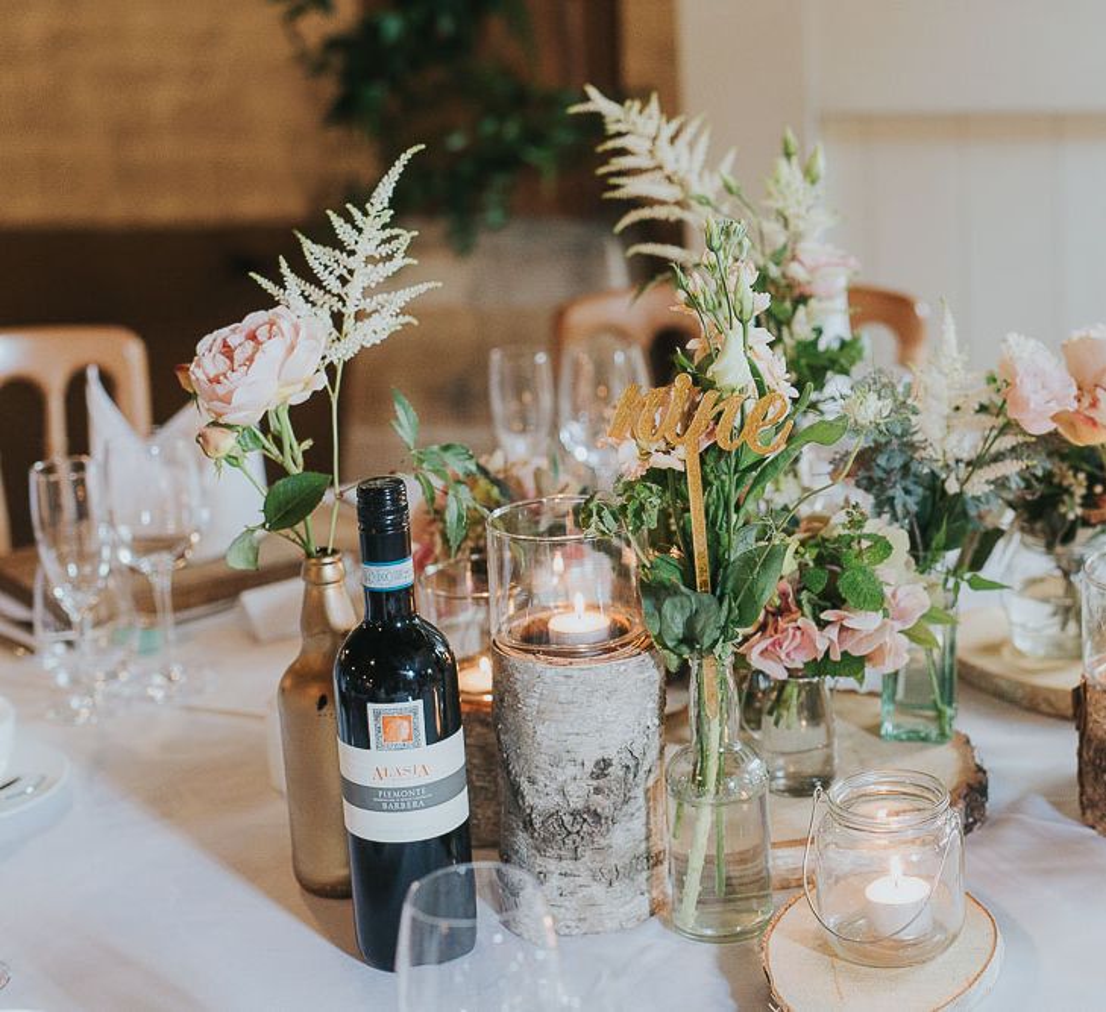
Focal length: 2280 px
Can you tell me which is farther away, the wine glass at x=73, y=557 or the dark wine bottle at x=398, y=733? wine glass
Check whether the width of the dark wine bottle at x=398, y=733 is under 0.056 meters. no
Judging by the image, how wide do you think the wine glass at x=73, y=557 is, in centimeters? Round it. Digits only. 6
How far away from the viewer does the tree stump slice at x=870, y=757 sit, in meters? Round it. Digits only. 1.58
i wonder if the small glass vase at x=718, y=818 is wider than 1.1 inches yes
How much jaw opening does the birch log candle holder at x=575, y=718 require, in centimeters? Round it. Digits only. 10
